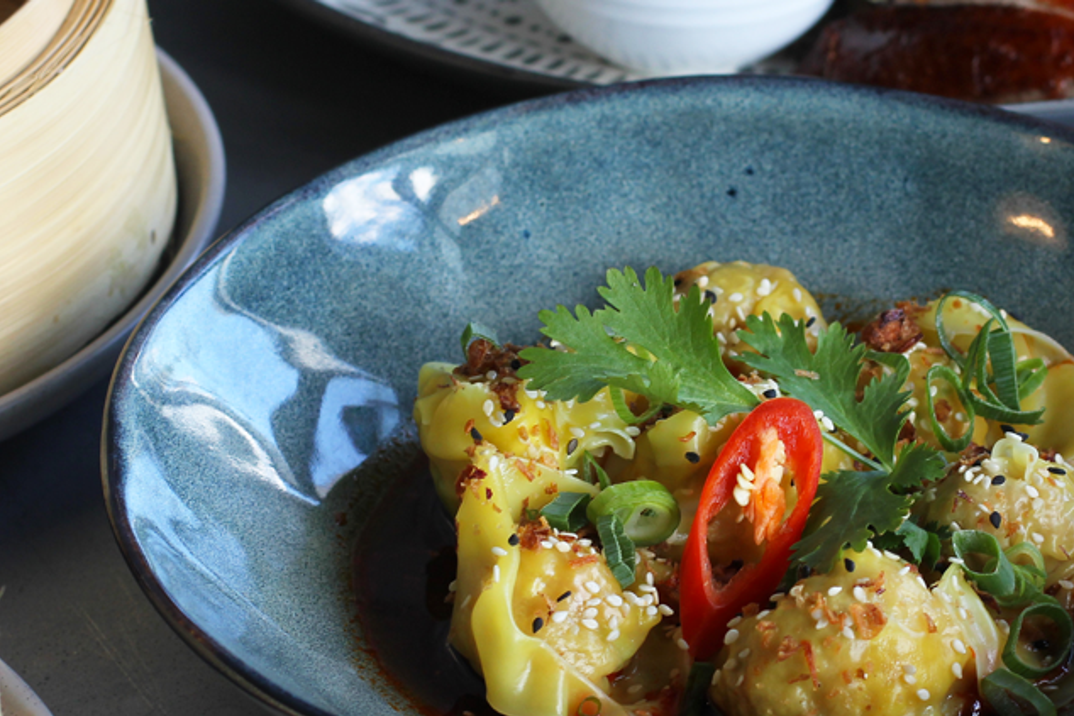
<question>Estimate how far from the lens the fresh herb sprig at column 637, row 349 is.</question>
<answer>Roughly 31.2 centimeters</answer>
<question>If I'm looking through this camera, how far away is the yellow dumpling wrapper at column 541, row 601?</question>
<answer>Roughly 29.8 centimeters</answer>
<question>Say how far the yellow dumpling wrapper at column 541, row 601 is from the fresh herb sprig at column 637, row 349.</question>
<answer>Roughly 4.8 centimeters</answer>
